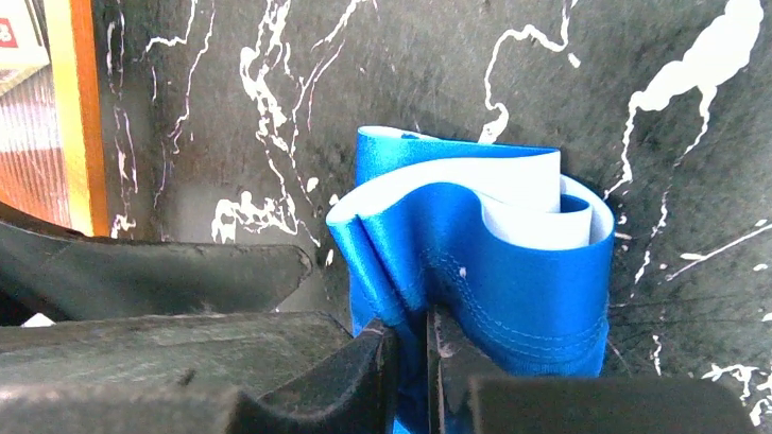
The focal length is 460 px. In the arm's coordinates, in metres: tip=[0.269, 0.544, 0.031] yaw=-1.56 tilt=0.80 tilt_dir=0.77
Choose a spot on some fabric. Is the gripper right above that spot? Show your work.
Fabric: pixel (470, 232)
Going straight down, the gripper lands at: (429, 303)
Error right in the picture ≈ 0.030 m
Error up in the picture ≈ 0.036 m
Picture right, in the arm's axes = (cos(yaw), sin(yaw)) = (cos(-1.56), sin(-1.56)) = (0.011, -1.000)
Picture up, in the arm's axes = (-sin(yaw), cos(yaw)) = (1.000, 0.011)
Move = error right · picture right + error up · picture up = 0.030 · (0.011, -1.000) + 0.036 · (1.000, 0.011) = (0.036, -0.030) m
New position = tip + move = (0.269, 0.544) + (0.036, -0.030) = (0.305, 0.514) m
Distance to move = √(0.036² + (-0.030)²) = 0.047 m
Lined up (within 0.02 m)? 0.047 ≥ 0.02, so no
